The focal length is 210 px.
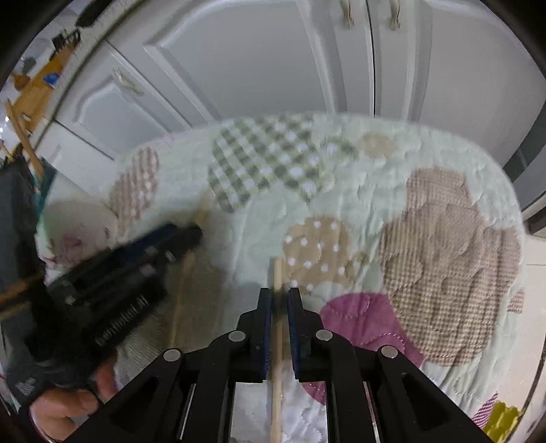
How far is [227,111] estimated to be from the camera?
0.403 m

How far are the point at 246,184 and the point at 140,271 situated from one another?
0.100 m

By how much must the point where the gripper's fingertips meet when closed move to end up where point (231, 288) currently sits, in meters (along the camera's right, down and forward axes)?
(-0.030, -0.005, 0.009)

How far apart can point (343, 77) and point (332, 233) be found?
0.334 metres

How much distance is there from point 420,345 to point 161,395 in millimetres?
126

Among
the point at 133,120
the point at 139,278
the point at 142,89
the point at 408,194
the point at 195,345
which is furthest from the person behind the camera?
the point at 133,120

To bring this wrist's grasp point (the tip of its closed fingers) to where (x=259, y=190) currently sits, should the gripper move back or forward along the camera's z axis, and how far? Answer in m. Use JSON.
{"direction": "forward", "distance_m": 0.021}

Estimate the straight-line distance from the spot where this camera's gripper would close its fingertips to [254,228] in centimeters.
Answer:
5.1

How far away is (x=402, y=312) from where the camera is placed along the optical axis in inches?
3.93

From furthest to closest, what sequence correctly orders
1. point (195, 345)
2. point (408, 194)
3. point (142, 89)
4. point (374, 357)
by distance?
point (142, 89) > point (195, 345) > point (408, 194) > point (374, 357)

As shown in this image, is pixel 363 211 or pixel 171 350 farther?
pixel 363 211

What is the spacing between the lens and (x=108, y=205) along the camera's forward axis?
0.237m

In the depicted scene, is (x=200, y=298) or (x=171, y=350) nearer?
(x=171, y=350)

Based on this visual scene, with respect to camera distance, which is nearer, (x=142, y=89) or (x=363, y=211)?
(x=363, y=211)

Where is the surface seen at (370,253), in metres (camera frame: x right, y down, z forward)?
(0.056, 0.007, 0.115)

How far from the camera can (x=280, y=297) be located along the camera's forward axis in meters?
0.125

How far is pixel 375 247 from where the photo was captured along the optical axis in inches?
4.51

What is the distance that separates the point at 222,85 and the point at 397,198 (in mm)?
397

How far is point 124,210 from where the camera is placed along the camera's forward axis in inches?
8.40

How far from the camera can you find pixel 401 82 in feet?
0.792

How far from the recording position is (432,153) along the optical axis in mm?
113

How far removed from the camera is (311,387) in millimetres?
104

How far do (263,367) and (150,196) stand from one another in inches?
8.21

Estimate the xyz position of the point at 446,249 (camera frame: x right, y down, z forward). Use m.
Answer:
(0.105, 0.005, 0.097)

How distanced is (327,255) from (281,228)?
0.035m

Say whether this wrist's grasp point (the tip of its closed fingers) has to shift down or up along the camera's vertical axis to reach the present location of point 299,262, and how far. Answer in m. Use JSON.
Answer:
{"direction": "up", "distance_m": 0.024}

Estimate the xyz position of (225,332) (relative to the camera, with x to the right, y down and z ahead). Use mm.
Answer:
(-34, 62, 131)
